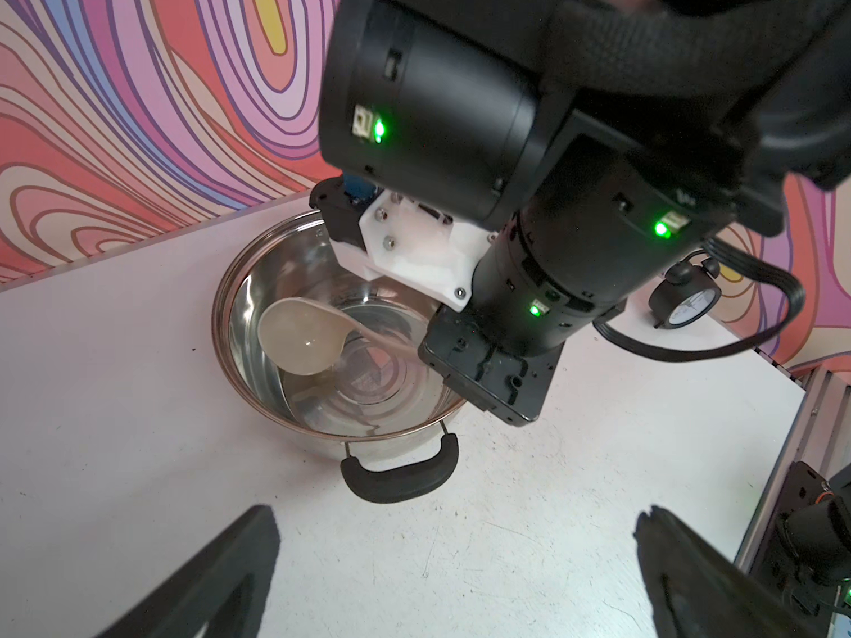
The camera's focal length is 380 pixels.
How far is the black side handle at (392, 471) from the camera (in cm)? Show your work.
Real size ~ 7.9 cm
Edges: (348, 486), (458, 451)
Size in pixels = sqrt((458 - 348)**2 + (486 - 451)**2) = 115 px
Depth = focal length * real size / size in pixels = 380 * 7.9 / 115 = 26.1 cm
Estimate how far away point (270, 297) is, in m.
0.38
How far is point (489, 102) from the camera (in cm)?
9.4
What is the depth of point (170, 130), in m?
0.47
